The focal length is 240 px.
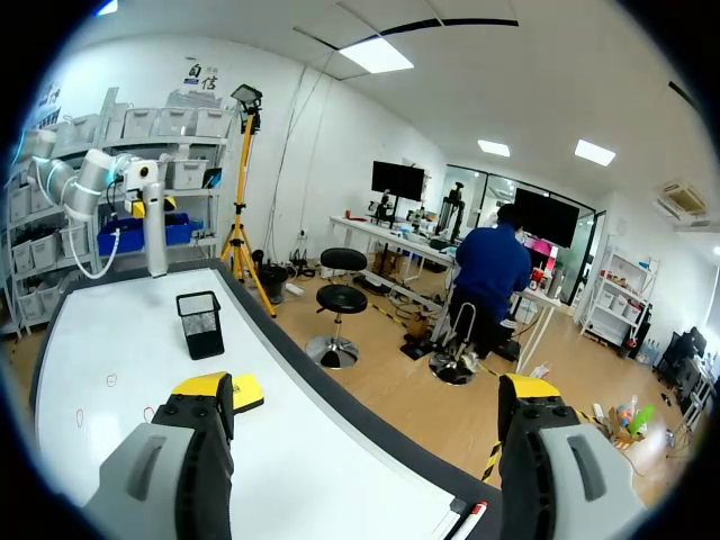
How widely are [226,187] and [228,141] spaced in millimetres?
624

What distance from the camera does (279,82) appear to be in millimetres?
1899

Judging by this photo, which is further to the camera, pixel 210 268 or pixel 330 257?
pixel 330 257

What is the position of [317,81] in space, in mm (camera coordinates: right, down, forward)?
(-608, -2454, 2215)

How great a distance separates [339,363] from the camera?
151.6 centimetres

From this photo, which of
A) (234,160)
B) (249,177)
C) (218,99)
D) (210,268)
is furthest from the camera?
(249,177)

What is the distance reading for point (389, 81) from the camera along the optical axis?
2303 millimetres

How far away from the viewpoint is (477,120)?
2779mm

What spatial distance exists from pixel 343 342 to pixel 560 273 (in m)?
1.649

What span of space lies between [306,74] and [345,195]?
6.152ft

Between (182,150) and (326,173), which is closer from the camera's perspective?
(182,150)

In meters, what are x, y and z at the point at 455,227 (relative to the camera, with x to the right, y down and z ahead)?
(1.660, -0.888, 4.145)

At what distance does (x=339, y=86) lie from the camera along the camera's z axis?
8.056ft

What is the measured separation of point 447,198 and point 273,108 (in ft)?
10.055

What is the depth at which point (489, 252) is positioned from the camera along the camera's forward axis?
1.255 m

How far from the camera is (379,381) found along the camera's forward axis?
143.2 centimetres

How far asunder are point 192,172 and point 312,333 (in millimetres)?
1608

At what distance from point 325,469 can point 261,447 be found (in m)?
0.088

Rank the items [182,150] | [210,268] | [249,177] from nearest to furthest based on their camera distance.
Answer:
1. [210,268]
2. [182,150]
3. [249,177]

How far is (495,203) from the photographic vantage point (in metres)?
4.931

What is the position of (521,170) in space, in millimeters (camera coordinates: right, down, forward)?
(3603, -2434, 4239)

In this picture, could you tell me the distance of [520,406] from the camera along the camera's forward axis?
6.7 cm

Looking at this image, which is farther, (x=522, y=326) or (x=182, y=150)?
(x=522, y=326)
